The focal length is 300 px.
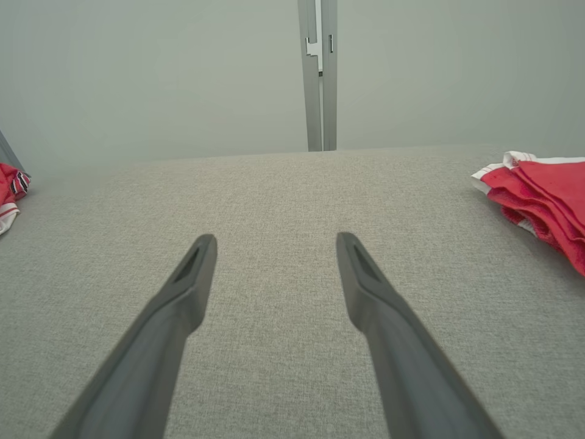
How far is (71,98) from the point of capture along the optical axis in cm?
77.7

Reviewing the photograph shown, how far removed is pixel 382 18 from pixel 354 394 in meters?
0.693

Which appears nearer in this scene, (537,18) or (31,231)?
(31,231)

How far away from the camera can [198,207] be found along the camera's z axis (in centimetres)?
36.4

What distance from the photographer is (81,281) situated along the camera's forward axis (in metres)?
0.280

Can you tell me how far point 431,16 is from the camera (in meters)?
0.613

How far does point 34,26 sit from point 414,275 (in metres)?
1.007

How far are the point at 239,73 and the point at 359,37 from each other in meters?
0.279

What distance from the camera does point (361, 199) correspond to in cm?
34.7

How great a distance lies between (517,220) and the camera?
0.963 feet

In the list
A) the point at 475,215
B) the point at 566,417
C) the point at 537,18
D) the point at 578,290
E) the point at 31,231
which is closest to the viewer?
the point at 566,417

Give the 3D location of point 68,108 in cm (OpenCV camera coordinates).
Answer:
(-64.0, -32.0, 79.4)

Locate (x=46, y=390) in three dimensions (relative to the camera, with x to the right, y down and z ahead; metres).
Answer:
(-0.185, 0.130, 0.205)

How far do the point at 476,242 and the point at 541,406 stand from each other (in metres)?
0.136

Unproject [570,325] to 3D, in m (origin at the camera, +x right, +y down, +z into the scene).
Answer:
(0.191, 0.073, 0.215)

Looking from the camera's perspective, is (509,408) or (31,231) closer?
(509,408)

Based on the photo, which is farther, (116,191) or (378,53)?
(378,53)

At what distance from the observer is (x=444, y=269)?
0.852ft

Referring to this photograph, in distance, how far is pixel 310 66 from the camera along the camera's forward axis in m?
0.689

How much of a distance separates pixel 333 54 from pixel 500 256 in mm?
573

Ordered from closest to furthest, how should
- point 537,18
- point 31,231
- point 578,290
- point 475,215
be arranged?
point 578,290
point 475,215
point 31,231
point 537,18

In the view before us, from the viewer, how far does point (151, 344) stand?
6.4 centimetres

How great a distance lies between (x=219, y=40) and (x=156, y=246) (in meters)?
0.569
